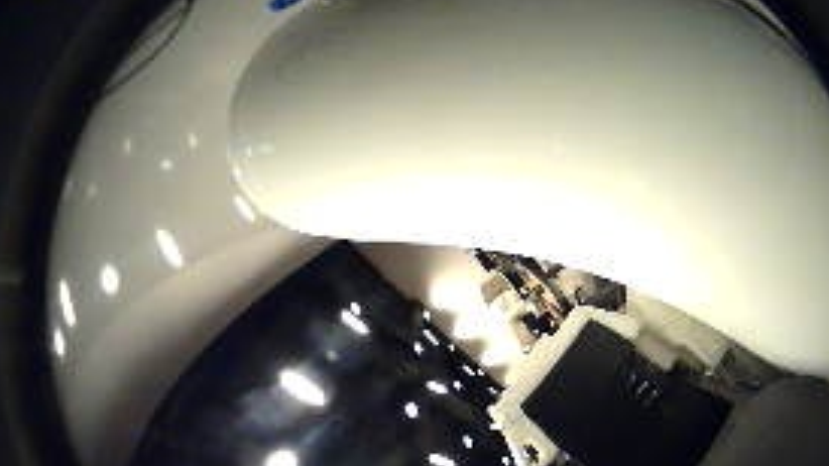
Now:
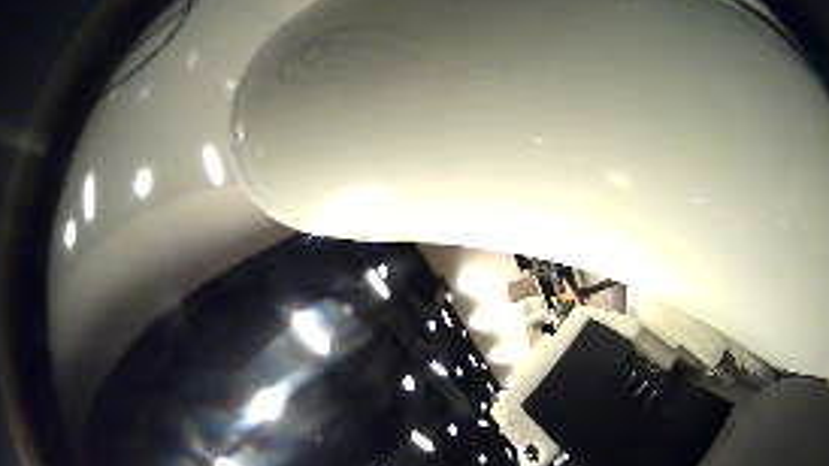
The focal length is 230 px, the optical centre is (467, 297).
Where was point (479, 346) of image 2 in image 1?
[470, 354]
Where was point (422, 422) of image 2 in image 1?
[433, 443]
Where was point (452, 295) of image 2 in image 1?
[429, 312]
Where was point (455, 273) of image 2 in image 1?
[427, 291]
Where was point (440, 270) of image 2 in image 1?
[411, 294]
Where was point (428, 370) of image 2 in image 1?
[426, 391]
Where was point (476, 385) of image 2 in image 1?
[478, 392]
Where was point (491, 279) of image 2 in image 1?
[463, 286]
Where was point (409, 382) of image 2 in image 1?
[412, 409]
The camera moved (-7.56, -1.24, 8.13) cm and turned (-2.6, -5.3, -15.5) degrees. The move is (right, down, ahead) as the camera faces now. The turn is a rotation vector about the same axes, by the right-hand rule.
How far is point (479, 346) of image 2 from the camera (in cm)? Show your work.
In image 1: (470, 354)
Lens distortion: small
Without the rotation = (470, 354) rotated by (2.6, 5.3, 15.5) degrees = (477, 345)
Disparity in x = 477 - 479 = -2 px, too small to triangulate
Estimated depth: about 700.8 cm
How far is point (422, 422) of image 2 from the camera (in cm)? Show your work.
In image 1: (433, 443)
Lens distortion: too large to triangulate
Estimated depth: about 395.4 cm
